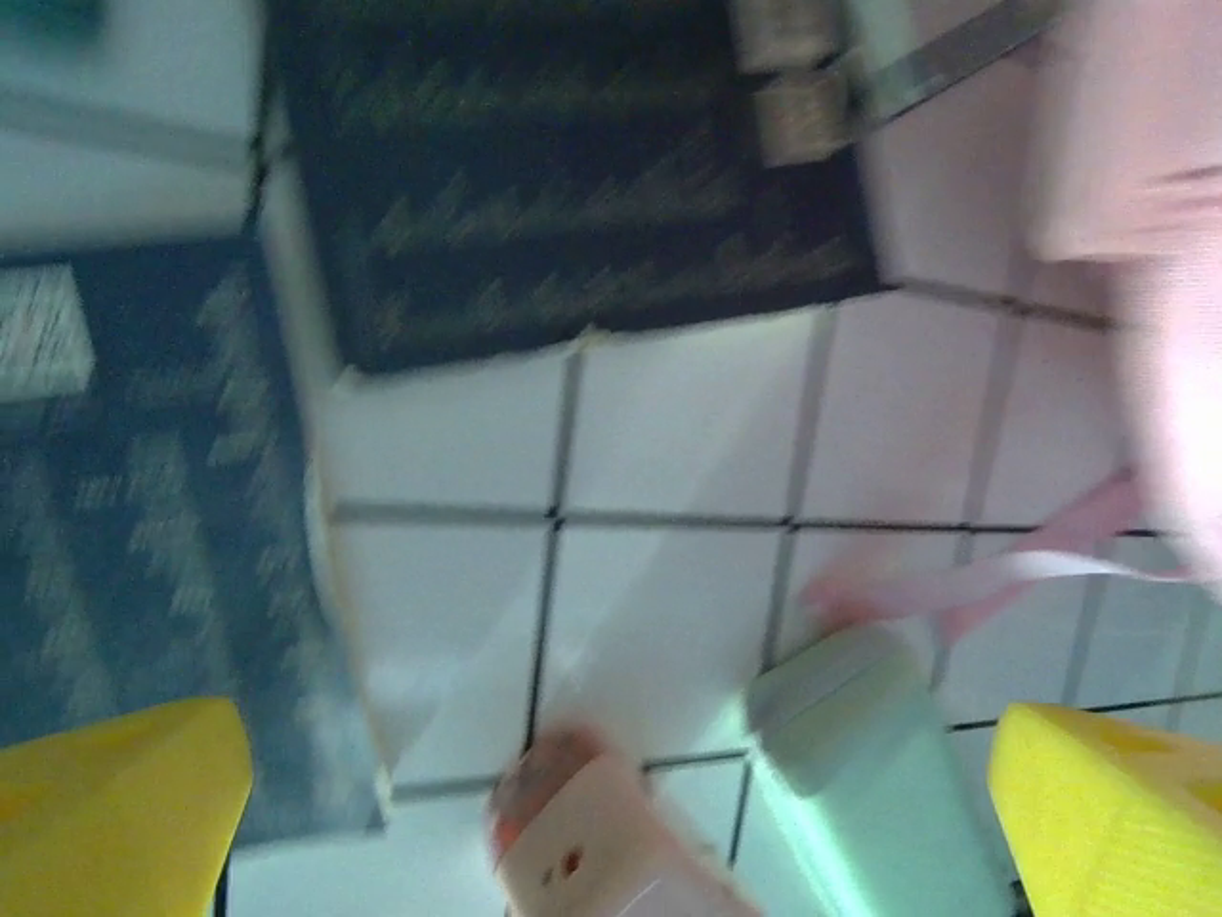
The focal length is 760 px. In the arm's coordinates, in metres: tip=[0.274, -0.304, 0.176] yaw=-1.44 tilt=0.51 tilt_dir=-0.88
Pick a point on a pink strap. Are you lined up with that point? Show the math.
Pink strap: pixel (1070, 554)
Going straight down, the gripper lands at: (393, 481)
Error right in the image ≈ 0.325 m
Error up in the image ≈ -0.068 m
Image right, in the arm's axes = (cos(yaw), sin(yaw)) = (cos(-1.44), sin(-1.44)) = (0.130, -0.991)
Image up, in the arm's axes = (-sin(yaw), cos(yaw)) = (0.991, 0.130)
Move = error right × image right + error up × image up = 0.325 × (0.130, -0.991) + (-0.068) × (0.991, 0.130) = (-0.025, -0.331) m
Goal = tip + move = (0.274, -0.304) + (-0.025, -0.331) = (0.249, -0.635) m
Distance to move = √((-0.025)² + (-0.331)²) = 0.332 m
Lined up (within 0.02 m)? 0.332 ≥ 0.02, so no
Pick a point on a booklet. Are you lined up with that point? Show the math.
Booklet: pixel (134, 516)
Going straight down, the gripper lands at: (393, 481)
Error right in the image ≈ -0.070 m
Error up in the image ≈ -0.001 m
Image right, in the arm's axes = (cos(yaw), sin(yaw)) = (cos(-1.44), sin(-1.44)) = (0.130, -0.991)
Image up, in the arm's axes = (-sin(yaw), cos(yaw)) = (0.991, 0.130)
Move = error right × image right + error up × image up = -0.070 × (0.130, -0.991) + (-0.001) × (0.991, 0.130) = (-0.010, 0.069) m
Goal = tip + move = (0.274, -0.304) + (-0.010, 0.069) = (0.264, -0.235) m
Distance to move = √((-0.010)² + 0.069²) = 0.070 m
Lined up (within 0.02 m)? 0.070 ≥ 0.02, so no
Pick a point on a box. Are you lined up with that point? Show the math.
Box: pixel (573, 841)
Going straight down, the gripper lands at: (393, 481)
Error right in the image ≈ 0.039 m
Error up in the image ≈ -0.106 m
Image right, in the arm's axes = (cos(yaw), sin(yaw)) = (cos(-1.44), sin(-1.44)) = (0.130, -0.991)
Image up, in the arm's axes = (-sin(yaw), cos(yaw)) = (0.991, 0.130)
Move = error right × image right + error up × image up = 0.039 × (0.130, -0.991) + (-0.106) × (0.991, 0.130) = (-0.100, -0.052) m
Goal = tip + move = (0.274, -0.304) + (-0.100, -0.052) = (0.174, -0.356) m
Distance to move = √((-0.100)² + (-0.052)²) = 0.113 m
Lined up (within 0.02 m)? 0.113 ≥ 0.02, so no
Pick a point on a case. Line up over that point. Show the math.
Case: pixel (860, 774)
Going straight down, the gripper lands at: (393, 481)
Error right in the image ≈ 0.151 m
Error up in the image ≈ -0.115 m
Image right, in the arm's axes = (cos(yaw), sin(yaw)) = (cos(-1.44), sin(-1.44)) = (0.130, -0.991)
Image up, in the arm's axes = (-sin(yaw), cos(yaw)) = (0.991, 0.130)
Move = error right × image right + error up × image up = 0.151 × (0.130, -0.991) + (-0.115) × (0.991, 0.130) = (-0.094, -0.165) m
Goal = tip + move = (0.274, -0.304) + (-0.094, -0.165) = (0.180, -0.469) m
Distance to move = √((-0.094)² + (-0.165)²) = 0.190 m
Lined up already (within 0.02 m)? 0.190 ≥ 0.02, so no
